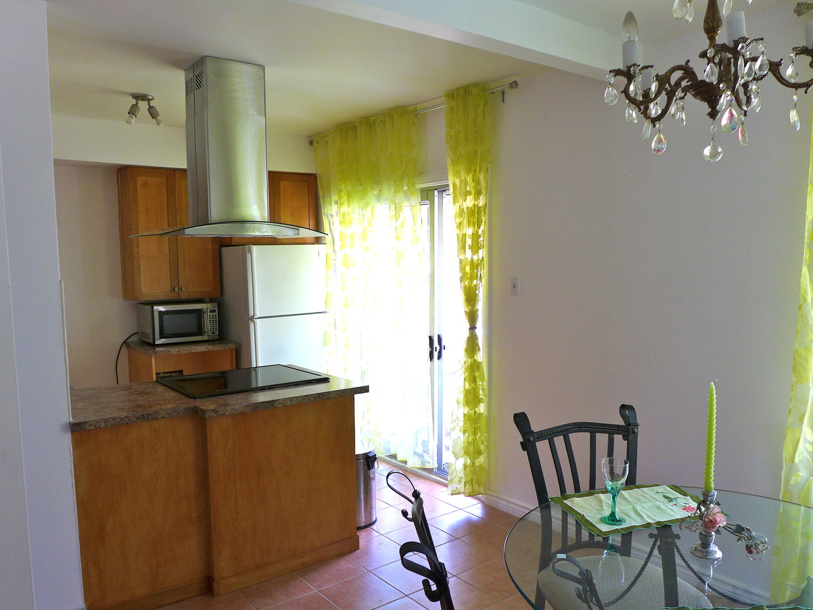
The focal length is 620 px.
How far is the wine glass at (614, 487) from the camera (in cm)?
193.8
